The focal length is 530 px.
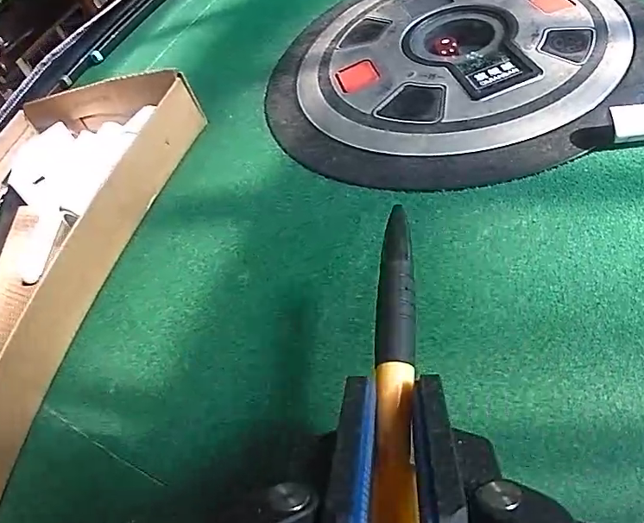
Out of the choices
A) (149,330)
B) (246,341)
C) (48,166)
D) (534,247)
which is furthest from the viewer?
(48,166)

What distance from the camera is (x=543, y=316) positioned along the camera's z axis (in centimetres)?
16.3

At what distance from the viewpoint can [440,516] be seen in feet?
0.239

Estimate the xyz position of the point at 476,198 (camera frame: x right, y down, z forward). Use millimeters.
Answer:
(61, -25, 203)

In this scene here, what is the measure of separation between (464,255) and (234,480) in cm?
11.5

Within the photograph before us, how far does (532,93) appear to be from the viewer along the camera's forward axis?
0.224m

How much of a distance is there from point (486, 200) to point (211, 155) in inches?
6.27

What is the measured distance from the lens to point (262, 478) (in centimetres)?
16.8

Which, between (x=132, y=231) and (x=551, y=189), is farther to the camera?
(x=132, y=231)

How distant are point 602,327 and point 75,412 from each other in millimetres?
218

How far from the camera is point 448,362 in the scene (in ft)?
0.551

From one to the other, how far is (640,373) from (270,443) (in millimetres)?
124

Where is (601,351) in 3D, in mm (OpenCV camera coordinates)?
(87, 29, 148)

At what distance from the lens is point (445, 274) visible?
0.617 ft

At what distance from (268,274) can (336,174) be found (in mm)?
56

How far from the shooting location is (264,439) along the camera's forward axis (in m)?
0.177

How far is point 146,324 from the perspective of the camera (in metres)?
0.231

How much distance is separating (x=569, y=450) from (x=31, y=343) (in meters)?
0.222

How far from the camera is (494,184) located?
0.666ft

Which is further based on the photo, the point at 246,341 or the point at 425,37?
the point at 425,37

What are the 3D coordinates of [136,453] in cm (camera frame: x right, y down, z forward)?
(-7.5, 7.5, 19.3)

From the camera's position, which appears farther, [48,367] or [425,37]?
[425,37]

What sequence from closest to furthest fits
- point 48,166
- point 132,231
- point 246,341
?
point 246,341 < point 132,231 < point 48,166
